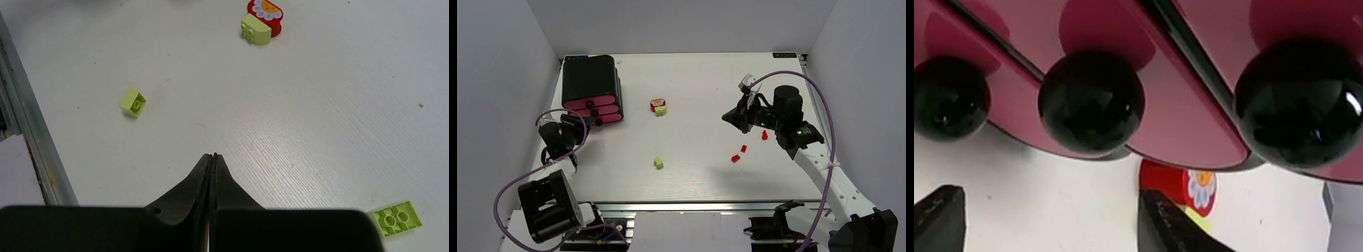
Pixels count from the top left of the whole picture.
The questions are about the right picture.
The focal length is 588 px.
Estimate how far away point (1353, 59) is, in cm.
13.1
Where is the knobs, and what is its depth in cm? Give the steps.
Location: (1091, 100)
Endpoints: (1056, 64), (1130, 139)
Size in pixels = √((1130 − 1056)² + (139 − 64)²) = 105 px
Physical size ≈ 3.0 cm
Distance = focal length × physical size ÷ size in pixels = 588 × 3.0 ÷ 105 = 16.8 cm
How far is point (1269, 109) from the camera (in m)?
0.130
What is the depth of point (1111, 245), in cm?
37.1
